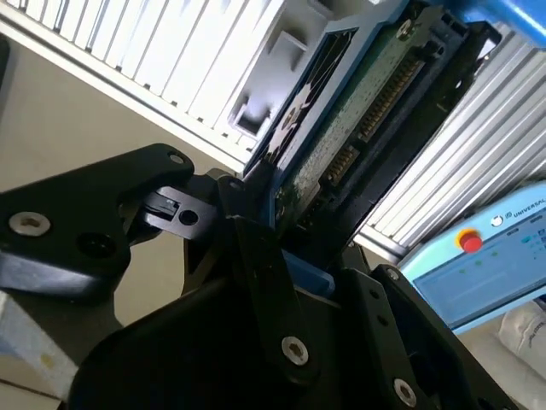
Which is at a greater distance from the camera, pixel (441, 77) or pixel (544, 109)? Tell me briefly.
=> Between pixel (441, 77) and pixel (544, 109), the object deeper in the scene is pixel (544, 109).
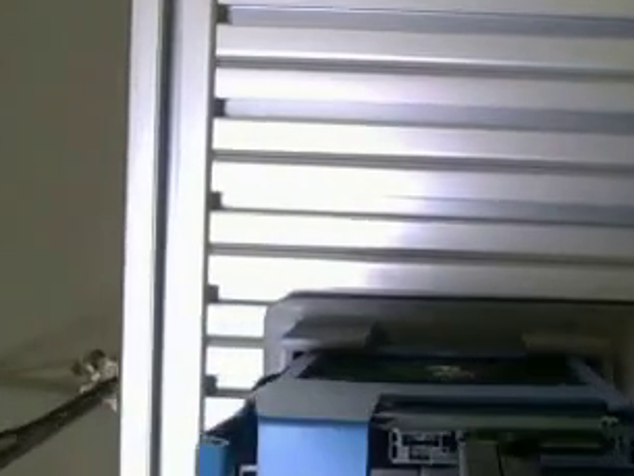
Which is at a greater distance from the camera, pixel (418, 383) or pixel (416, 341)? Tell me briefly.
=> Between pixel (418, 383) and pixel (416, 341), the object deeper in the scene is pixel (416, 341).
